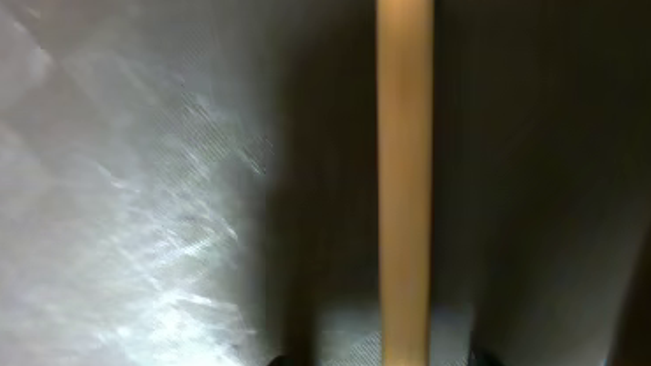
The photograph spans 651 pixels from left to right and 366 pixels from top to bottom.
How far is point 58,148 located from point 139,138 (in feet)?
0.042

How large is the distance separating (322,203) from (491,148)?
2.8cm

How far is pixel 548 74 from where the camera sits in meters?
0.083

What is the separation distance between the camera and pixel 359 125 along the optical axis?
0.285 ft

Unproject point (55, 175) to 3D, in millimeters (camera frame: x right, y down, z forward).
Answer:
(-42, -1, 93)

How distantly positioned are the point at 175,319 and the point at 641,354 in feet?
0.258

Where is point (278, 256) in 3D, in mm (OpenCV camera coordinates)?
(-7, 12, 94)

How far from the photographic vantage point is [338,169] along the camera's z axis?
3.51 inches

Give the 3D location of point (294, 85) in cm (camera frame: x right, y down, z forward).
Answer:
(-0.4, -1.4, 8.6)

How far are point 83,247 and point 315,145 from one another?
0.042 meters

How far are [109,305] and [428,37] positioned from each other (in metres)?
0.068

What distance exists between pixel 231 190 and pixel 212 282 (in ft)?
0.054

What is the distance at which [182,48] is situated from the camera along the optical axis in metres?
0.086

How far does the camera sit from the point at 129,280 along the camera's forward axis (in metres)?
0.097

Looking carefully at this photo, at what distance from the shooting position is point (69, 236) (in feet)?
0.315

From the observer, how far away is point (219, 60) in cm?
8.6

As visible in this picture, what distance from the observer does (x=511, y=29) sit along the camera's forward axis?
0.081 m

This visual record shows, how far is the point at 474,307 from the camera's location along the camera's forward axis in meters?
0.093
